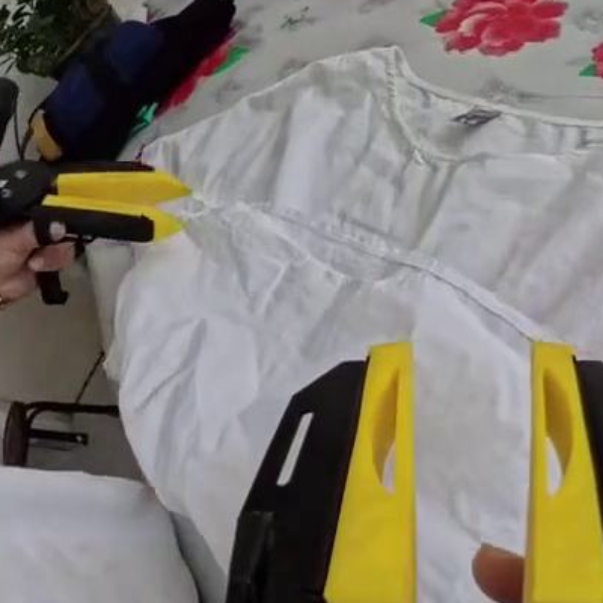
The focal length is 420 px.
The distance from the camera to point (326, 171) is 441 millimeters.
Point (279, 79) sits 608 millimeters from the camera.
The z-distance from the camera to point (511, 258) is 281 millimeters.
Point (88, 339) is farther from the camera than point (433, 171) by 1637 millimeters.
